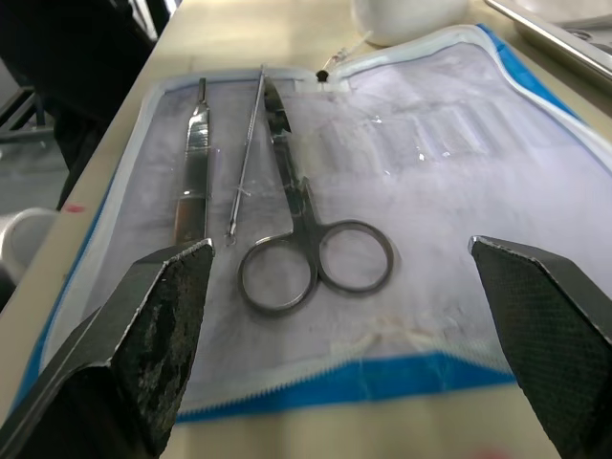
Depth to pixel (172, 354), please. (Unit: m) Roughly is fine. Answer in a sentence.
In camera coordinates, pixel (172, 354) has a depth of 0.07 meters.
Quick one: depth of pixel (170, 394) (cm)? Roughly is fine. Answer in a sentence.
Along the camera's viewing axis, pixel (170, 394) is 7 centimeters out.
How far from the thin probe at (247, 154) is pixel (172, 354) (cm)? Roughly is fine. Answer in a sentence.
The estimated distance from the thin probe at (247, 154) to pixel (172, 354) is 9 centimeters.
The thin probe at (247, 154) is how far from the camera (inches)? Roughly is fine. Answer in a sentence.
The z-distance from the camera to the thin probe at (247, 154) is 6 inches.
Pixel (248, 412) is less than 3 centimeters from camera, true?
no
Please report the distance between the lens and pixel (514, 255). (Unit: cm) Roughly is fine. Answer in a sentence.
Looking through the camera, pixel (514, 255) is about 8 centimeters away.
